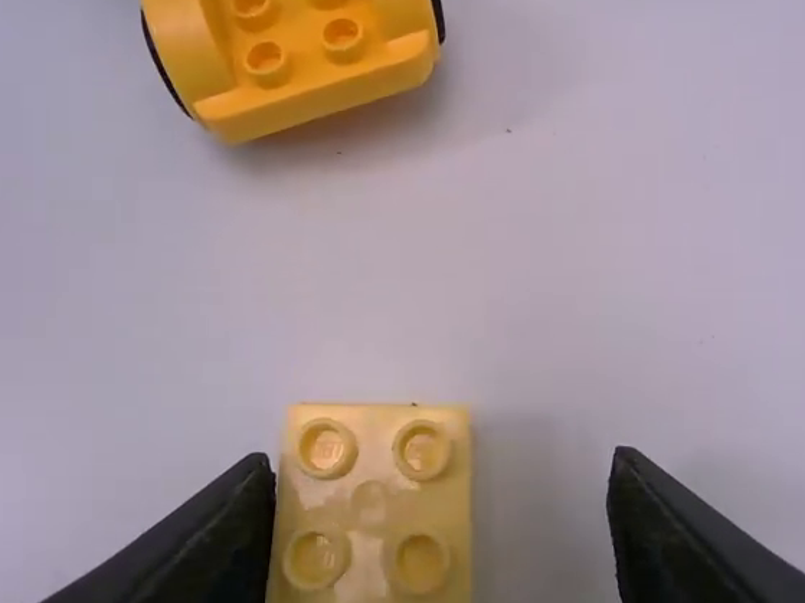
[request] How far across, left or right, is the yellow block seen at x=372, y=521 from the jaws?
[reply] Left by 0.011 meters
